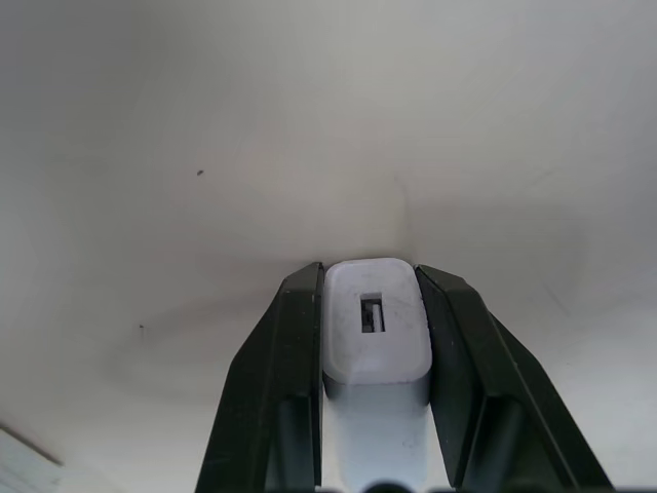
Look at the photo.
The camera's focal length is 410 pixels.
**What distance separates the spot at pixel (423, 412) from the camera?**
0.083 m

**What distance separates the spot at pixel (335, 138) from the camera?**
0.088 m

**What distance separates the spot at pixel (436, 233) from the camera?**
0.100 m

**What distance separates the spot at pixel (349, 159) from the camera?**
0.091 m

**What distance separates the spot at pixel (427, 145) from the camera?**
0.090 m

**What distance separates the spot at pixel (418, 49) from the camera?**
0.080 m

**Is the spot at pixel (442, 87) less than 0.066 m from the camera?**
no

